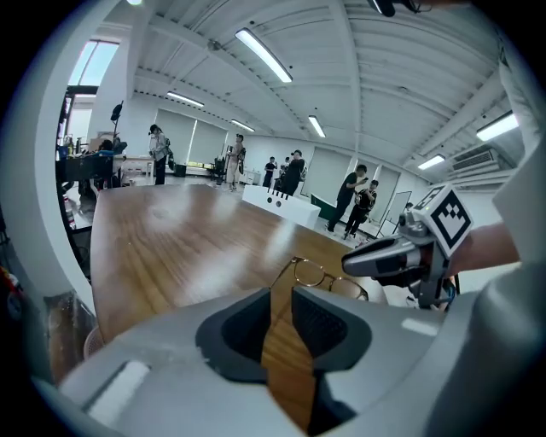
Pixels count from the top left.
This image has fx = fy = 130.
How far does the camera sit from the spot at [167, 270] in inches? Number only. Answer: 6.3
From the camera's point of view, is the spot at [394, 268] more than 12 inches away? Answer: No.
Which one's nearer, the spot at [278, 104] or the spot at [210, 211]? Answer: spot at [210, 211]
When you look at this picture and think about how far things are from the camera, which would you say is nearer, the spot at [280, 341] or the spot at [339, 137]? Answer: spot at [280, 341]
What's the spatial distance between the spot at [339, 137] and the spot at [167, 270] in inches? Number only. Answer: 182.1
Find the depth of the spot at [323, 142]. Measure in inches. Number only. Answer: 149.9
